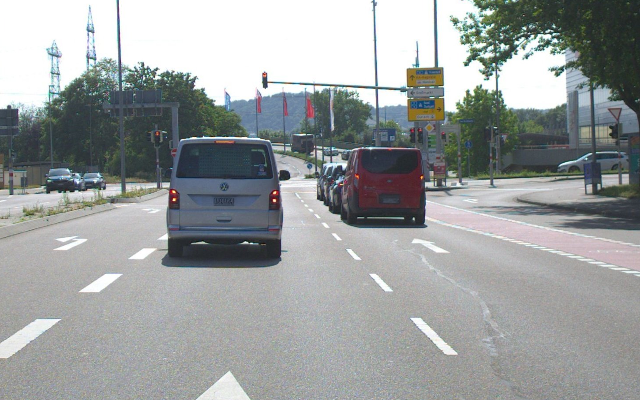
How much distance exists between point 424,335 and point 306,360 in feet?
6.82

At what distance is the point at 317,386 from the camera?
33.7ft

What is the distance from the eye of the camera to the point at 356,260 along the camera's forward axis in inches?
926

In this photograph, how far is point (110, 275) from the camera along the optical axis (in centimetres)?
1956

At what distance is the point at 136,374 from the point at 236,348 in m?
1.91

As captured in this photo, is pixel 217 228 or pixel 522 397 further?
pixel 217 228

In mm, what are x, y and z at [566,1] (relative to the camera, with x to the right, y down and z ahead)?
(7209, -5795, 44463)

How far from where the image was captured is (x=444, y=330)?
13.8m

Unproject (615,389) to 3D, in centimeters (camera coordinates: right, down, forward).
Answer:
(202, 129, 1044)

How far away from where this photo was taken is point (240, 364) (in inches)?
450

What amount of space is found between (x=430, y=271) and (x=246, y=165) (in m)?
3.81

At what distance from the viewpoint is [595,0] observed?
43529 millimetres

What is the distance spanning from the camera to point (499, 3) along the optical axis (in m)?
54.6

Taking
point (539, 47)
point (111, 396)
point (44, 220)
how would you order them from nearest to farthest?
point (111, 396) < point (44, 220) < point (539, 47)

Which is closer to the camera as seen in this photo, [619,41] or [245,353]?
[245,353]

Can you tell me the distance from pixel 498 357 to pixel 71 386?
3591mm

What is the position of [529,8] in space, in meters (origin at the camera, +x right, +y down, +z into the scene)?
(7.21, -6.53, 52.12)

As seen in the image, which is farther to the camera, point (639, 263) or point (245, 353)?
point (639, 263)

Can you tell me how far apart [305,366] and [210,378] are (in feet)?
2.95

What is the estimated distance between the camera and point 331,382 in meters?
10.5

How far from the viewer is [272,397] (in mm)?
9813

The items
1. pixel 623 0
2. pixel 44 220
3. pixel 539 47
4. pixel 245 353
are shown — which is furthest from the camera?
pixel 539 47

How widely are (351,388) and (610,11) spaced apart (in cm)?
3928
